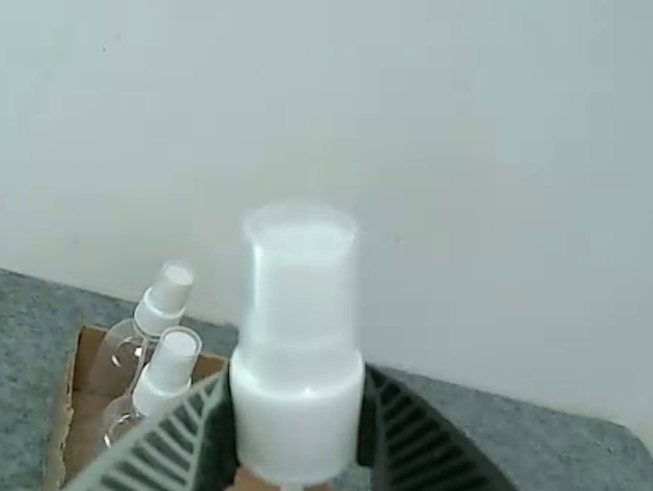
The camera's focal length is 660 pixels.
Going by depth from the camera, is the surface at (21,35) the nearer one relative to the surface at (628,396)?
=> Yes.
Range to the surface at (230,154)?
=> 49.2 cm.
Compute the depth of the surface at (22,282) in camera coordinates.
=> 49.6 cm.
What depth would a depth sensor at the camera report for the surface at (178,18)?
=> 43.4 cm.
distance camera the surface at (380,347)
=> 63.6 cm.
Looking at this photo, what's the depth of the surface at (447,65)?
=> 49.5 cm.
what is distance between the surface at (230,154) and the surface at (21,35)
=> 15.2 cm.
